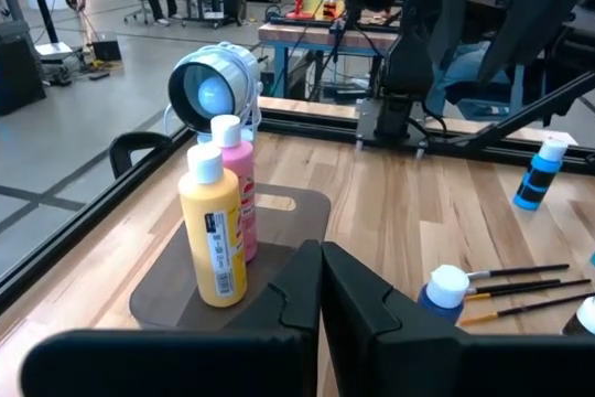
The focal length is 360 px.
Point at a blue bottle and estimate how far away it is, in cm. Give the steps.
Location: (545, 163)
Edge pixels: (523, 209), (557, 140)
Size in pixels = √((557 − 523)² + (209 − 140)²) = 77 px
Actual size ≈ 10.5 cm
Depth = focal length × actual size ÷ size in pixels = 360 × 10.5 ÷ 77 = 49.1 cm
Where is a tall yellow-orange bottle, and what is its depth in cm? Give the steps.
Location: (208, 186)
Edge pixels: (186, 230), (239, 221)
Size in pixels = √((239 − 186)² + (230 − 221)²) = 54 px
Actual size ≈ 4.5 cm
Depth = focal length × actual size ÷ size in pixels = 360 × 4.5 ÷ 54 = 30.0 cm
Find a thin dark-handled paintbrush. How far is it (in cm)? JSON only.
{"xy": [521, 309], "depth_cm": 36.6}
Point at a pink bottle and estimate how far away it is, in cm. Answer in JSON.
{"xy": [237, 149], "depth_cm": 33.8}
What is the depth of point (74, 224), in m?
0.443
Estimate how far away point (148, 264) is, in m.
0.412
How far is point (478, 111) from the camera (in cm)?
206.3
